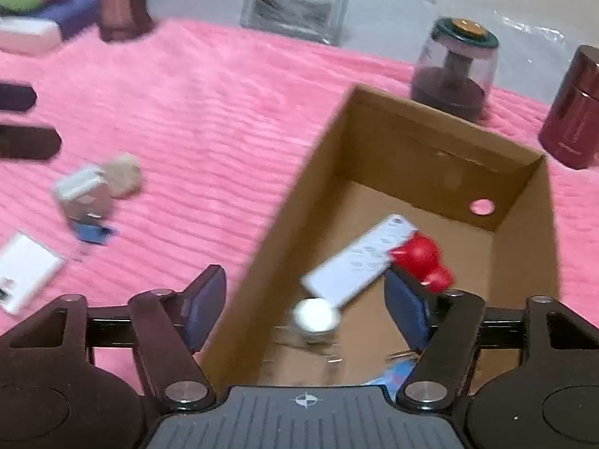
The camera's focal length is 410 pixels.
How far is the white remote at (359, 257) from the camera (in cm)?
41.0
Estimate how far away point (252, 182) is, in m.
0.489
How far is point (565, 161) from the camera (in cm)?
59.0
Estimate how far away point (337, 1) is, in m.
0.788
